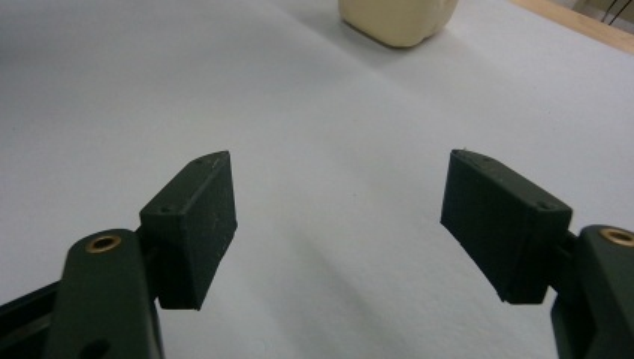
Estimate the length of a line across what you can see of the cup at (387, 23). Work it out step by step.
Real size ≈ 8.4 cm
Edge pixels: (349, 23), (446, 23)
Apparent size = 446 - 349 = 97 px
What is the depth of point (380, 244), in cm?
16.6
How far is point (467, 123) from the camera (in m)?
0.23
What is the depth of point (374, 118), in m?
0.22
